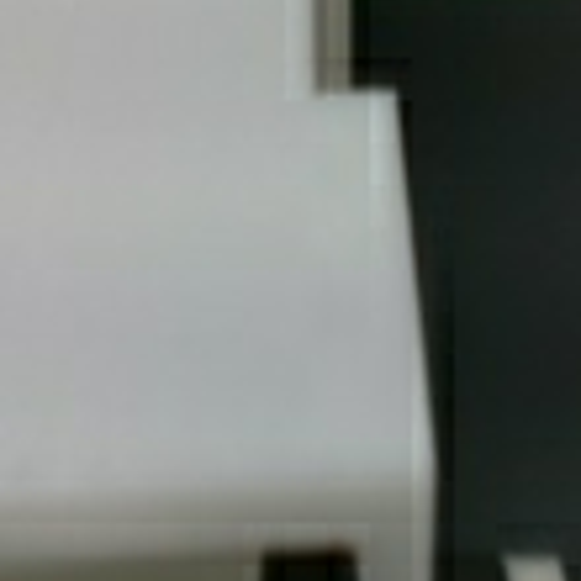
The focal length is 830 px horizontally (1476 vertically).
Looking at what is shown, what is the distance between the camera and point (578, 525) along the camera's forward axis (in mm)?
245

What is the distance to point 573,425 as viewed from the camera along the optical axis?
261 millimetres

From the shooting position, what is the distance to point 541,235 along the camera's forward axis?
0.984ft

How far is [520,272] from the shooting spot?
0.297 m

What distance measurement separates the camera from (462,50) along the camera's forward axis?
368mm

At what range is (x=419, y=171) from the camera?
1.131ft

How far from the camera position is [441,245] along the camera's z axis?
1.050 ft
